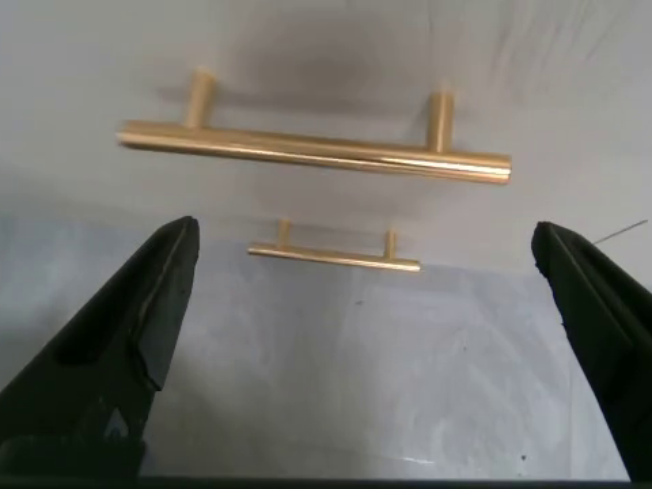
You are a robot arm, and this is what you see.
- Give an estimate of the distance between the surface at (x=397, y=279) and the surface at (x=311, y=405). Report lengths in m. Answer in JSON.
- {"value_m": 0.185}
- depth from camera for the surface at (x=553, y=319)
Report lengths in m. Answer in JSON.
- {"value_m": 0.532}
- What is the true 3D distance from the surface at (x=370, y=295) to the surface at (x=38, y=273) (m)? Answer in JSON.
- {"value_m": 0.427}
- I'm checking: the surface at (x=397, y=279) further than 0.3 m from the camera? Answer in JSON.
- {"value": true}
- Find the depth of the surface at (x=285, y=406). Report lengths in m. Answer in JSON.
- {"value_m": 0.539}
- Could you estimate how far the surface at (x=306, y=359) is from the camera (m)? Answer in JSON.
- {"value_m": 0.545}
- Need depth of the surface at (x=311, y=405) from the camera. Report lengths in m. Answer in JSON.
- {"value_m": 0.536}
